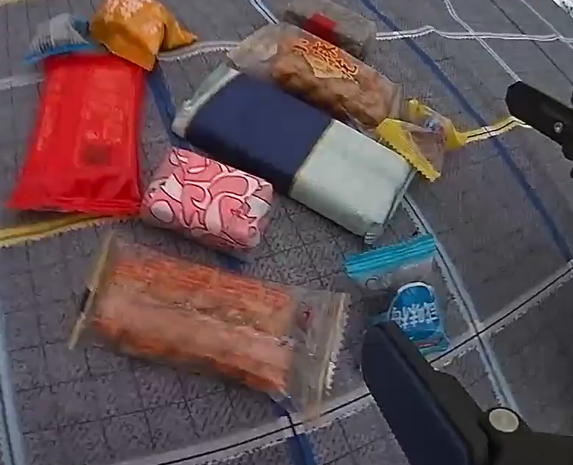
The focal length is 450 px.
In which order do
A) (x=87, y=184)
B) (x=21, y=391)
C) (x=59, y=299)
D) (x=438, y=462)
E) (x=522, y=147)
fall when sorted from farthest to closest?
1. (x=522, y=147)
2. (x=87, y=184)
3. (x=59, y=299)
4. (x=21, y=391)
5. (x=438, y=462)

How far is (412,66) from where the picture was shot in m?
0.353

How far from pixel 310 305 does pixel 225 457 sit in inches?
3.09

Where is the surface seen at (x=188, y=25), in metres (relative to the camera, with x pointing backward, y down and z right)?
(-0.348, -0.176, -0.078)

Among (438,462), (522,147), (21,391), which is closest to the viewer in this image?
(438,462)

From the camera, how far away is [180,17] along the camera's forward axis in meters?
0.356

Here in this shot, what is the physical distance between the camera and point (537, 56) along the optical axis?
1.376 ft

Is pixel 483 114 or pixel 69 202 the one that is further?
pixel 483 114

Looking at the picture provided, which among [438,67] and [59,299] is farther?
[438,67]

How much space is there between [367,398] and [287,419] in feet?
0.122

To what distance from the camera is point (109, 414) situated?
0.554 feet

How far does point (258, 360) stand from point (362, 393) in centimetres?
5.3

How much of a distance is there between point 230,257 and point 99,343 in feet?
0.251

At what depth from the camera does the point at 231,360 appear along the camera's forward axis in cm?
17.7

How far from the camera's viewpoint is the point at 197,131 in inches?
9.53

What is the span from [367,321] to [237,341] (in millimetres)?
68

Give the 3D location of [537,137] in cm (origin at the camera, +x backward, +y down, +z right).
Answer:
(-32.4, -7.0, 21.1)

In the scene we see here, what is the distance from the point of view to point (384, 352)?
100mm

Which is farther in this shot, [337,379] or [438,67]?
[438,67]

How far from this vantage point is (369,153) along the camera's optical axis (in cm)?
24.9

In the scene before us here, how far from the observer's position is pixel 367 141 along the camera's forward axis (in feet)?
0.833

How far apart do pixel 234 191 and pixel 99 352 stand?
9.9 centimetres

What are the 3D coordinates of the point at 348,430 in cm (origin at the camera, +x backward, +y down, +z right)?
(-18.3, 8.5, 3.1)
